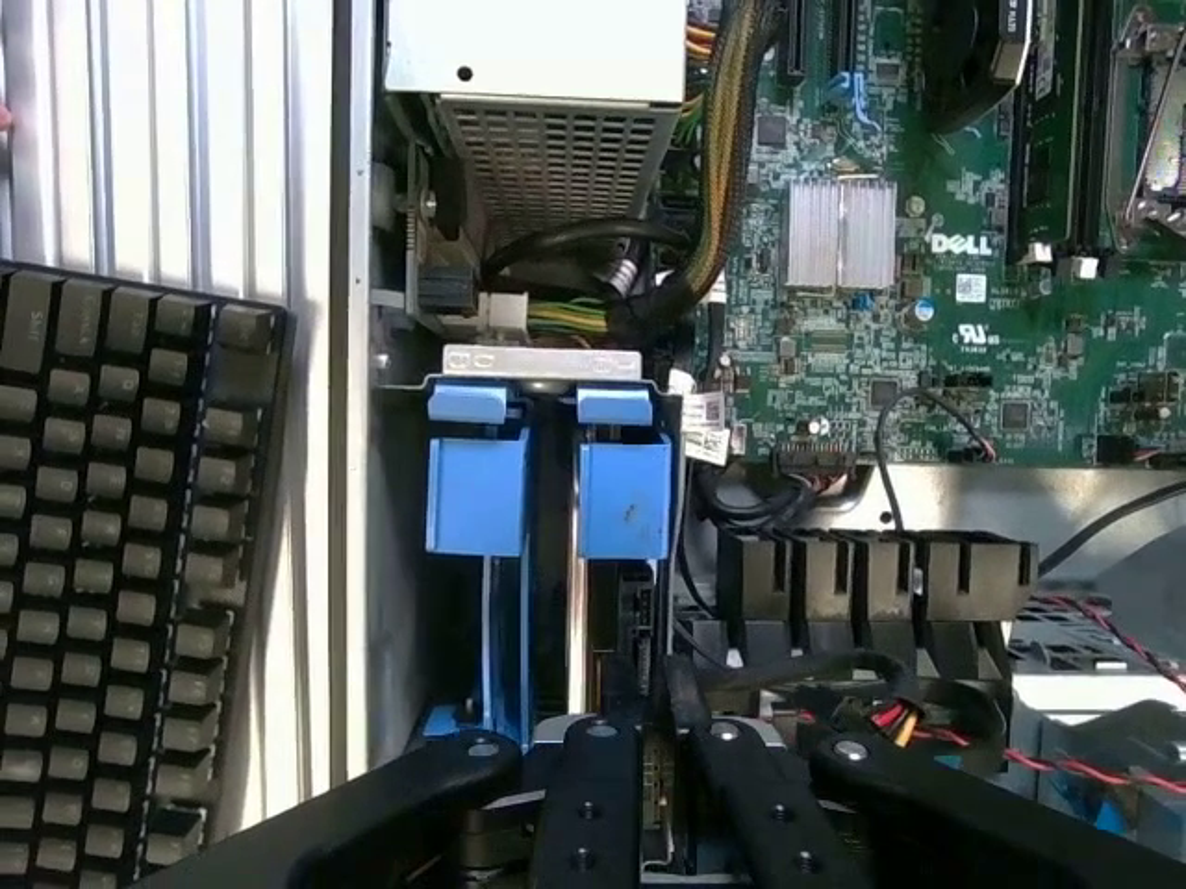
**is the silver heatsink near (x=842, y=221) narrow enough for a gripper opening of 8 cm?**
Yep.

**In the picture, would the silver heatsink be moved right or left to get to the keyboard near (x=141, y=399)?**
left

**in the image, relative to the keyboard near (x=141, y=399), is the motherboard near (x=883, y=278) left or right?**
right

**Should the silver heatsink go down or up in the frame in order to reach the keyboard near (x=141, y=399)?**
down

